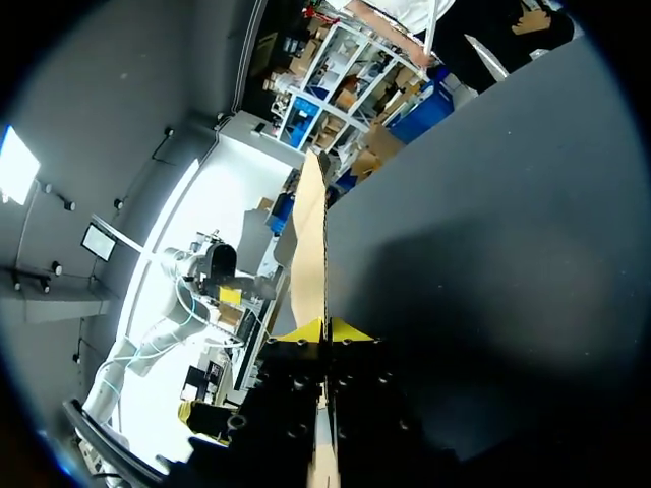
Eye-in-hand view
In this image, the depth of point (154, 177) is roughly 260 cm.
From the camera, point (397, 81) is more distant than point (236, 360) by 42 cm.
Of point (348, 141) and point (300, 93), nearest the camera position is point (300, 93).
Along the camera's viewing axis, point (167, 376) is 212 cm out.
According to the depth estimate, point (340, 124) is 268 cm from the camera.
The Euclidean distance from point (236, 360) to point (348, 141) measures 328 cm.
